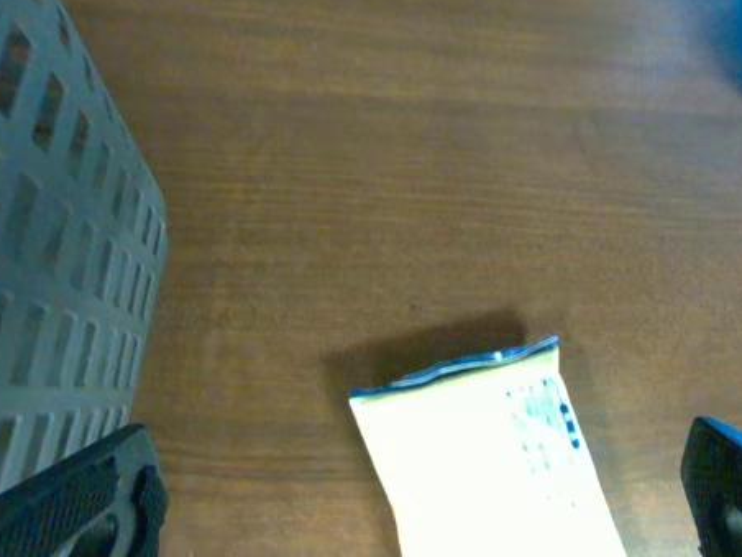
Q: How far must I push the gripper forward so the fingertips line up with the grey slotted basket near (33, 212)?
A: 105 mm
Q: Is the gripper currently to the right of the grey slotted basket, so that it must move left? (yes/no)
A: yes
